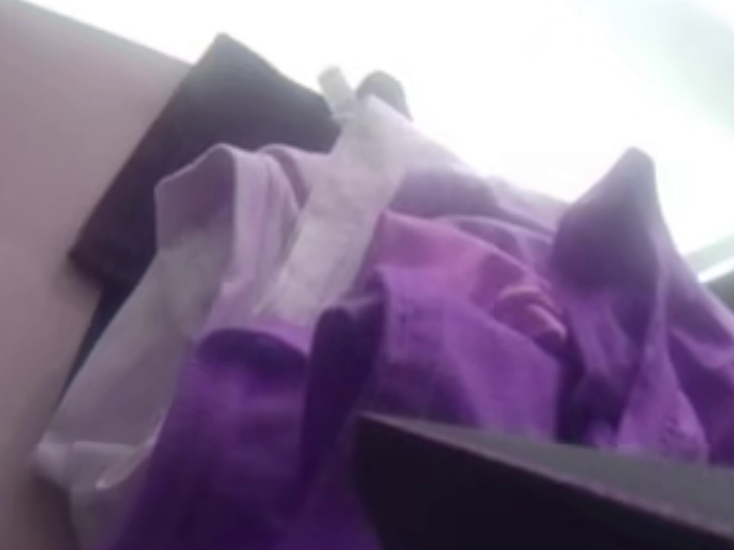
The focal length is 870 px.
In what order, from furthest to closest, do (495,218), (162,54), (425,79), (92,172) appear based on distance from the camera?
(425,79), (162,54), (92,172), (495,218)

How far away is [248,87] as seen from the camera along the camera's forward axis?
488 millimetres

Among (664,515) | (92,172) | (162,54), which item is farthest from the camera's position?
(162,54)

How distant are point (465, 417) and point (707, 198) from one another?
59.4 cm

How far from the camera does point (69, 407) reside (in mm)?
366

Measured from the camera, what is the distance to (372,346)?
0.241m

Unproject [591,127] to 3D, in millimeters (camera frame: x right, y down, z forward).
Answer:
(188, -114, 690)

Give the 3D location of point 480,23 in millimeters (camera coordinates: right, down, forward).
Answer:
(87, -173, 597)

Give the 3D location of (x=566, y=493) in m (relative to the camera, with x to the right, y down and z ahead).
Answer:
(0.018, 0.019, 0.073)

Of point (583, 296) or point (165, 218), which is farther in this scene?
point (165, 218)

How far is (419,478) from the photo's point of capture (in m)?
0.096

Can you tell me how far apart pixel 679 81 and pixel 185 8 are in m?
0.376

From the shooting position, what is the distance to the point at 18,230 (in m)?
0.402

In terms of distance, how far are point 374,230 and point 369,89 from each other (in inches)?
6.25

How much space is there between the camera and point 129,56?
465 millimetres

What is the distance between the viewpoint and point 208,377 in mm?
290

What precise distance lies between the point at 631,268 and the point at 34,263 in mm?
276

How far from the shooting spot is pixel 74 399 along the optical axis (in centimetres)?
36.7

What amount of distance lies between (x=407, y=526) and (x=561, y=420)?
19.7 centimetres

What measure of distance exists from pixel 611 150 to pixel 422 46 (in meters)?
0.200

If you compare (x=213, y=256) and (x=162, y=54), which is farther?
(x=162, y=54)

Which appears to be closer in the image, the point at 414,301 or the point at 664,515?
the point at 664,515

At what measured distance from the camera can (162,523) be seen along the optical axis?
0.278m
